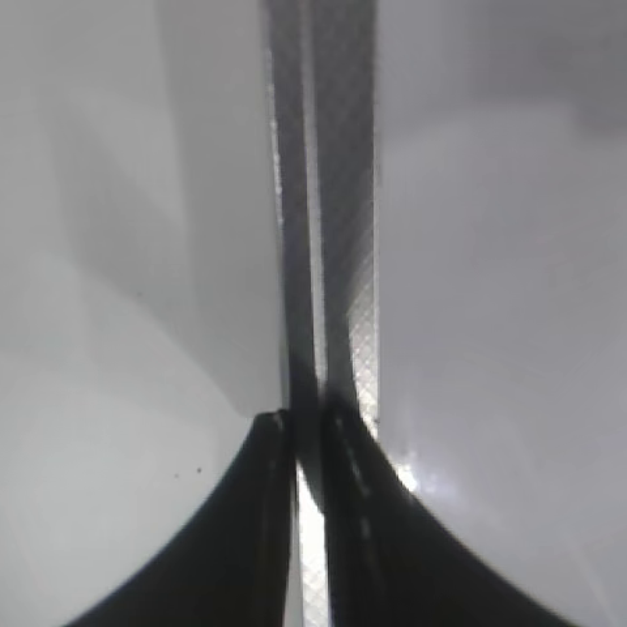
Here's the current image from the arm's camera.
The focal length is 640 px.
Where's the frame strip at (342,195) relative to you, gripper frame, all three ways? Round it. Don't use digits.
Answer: right: zero centimetres, then up: five centimetres, then forward: one centimetre
